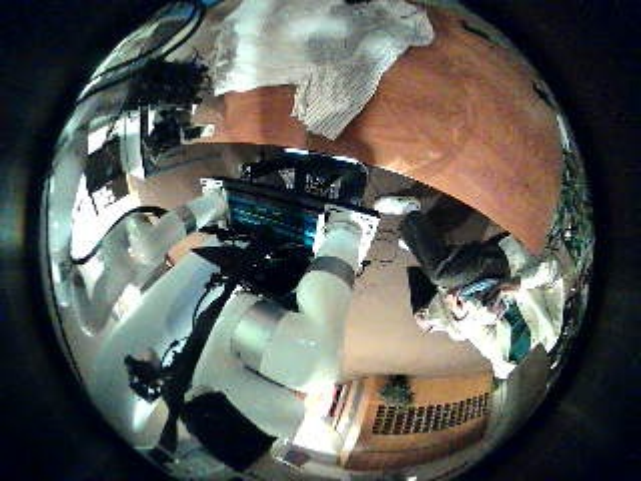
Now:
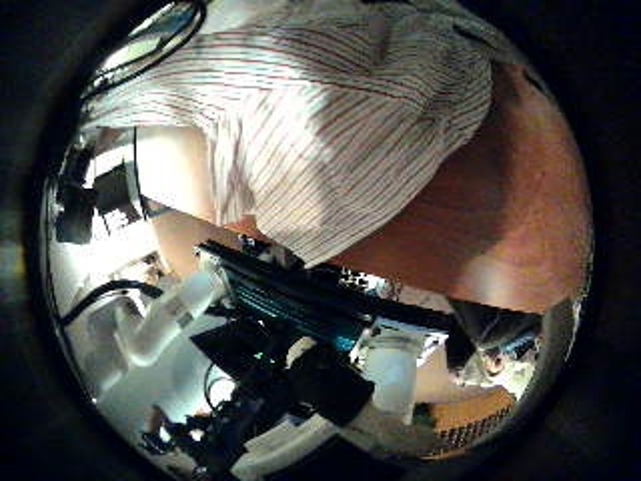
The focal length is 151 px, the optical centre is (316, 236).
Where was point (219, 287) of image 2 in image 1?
[219, 206]
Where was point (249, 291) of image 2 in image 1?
[243, 206]
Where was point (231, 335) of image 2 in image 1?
[223, 251]
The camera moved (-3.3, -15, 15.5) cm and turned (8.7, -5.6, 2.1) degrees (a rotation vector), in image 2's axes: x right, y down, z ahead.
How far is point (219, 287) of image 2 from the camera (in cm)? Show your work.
Match in image 1: (219, 206)
Lens distortion: too large to triangulate
Depth by eye ~ 33.4 cm
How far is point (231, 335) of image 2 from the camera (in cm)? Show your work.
Match in image 1: (223, 251)
Lens distortion: too large to triangulate
Depth by eye ~ 36.1 cm
